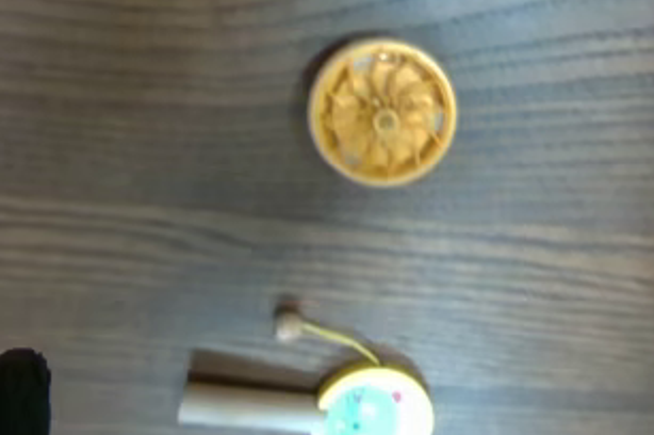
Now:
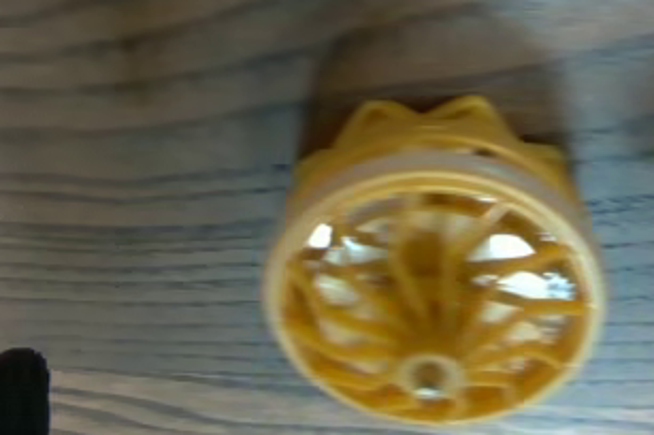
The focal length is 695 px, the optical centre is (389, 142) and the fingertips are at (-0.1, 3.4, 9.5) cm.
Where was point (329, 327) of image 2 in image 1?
[340, 120]
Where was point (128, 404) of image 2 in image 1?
[195, 232]
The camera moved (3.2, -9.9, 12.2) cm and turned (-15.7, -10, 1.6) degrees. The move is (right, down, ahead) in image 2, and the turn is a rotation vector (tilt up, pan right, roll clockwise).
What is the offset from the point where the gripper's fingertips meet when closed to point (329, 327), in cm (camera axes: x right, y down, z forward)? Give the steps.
Same point in image 1: (340, 120)
Lens distortion: small
With the camera's turn undone = (340, 120) rotated by (15.7, 10, -1.6) degrees = (460, -78)
Shift in y = -78 - 327 = -405 px
Pixels from centre = -78 - 142 = -220 px
Depth = (focal length · move down - pixels from centre · move ahead) / shift = (695 · (-9.9) - (-220) · 12.2) / (-405) = (-6880.5 - (-2684)) / (-405) = -4196.5 / (-405) = 10.4 cm
Right of the camera = (x - centre x) · depth / focal length = (329 - 389) · 10.4 / 695 = -0.9 cm
Down from the camera = (y - centre y) · depth / focal length = (327 - 142) · 10.4 / 695 = 2.8 cm
Offset = (right, down, depth) - fingertips = (-0.9, 2.8, 10.4) - (-0.1, 3.4, 9.5) = (-0.8, -0.6, 0.9) cm
Between the fingers? maybe
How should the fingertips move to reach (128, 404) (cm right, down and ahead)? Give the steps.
Same point in image 1: (195, 232)
Lens distortion: small
With the camera's turn undone = (195, 232) rotated by (15.7, 10, -1.6) degrees = (321, 44)
Shift in y = 44 - 404 = -360 px
Pixels from centre = 44 - 142 = -98 px
Depth = (focal length · move down - pixels from centre · move ahead) / shift = (695 · (-9.9) - (-98) · 12.2) / (-360) = (-6880.5 - (-1195.6)) / (-360) = -5684.9 / (-360) = 15.8 cm
Right of the camera = (x - centre x) · depth / focal length = (128 - 389) · 15.8 / 695 = -5.9 cm
Down from the camera = (y - centre y) · depth / focal length = (404 - 142) · 15.8 / 695 = 6.0 cm
Offset = (right, down, depth) - fingertips = (-5.9, 6.0, 15.8) - (-0.1, 3.4, 9.5) = (-5.8, 2.6, 6.3) cm
Between the fingers? no
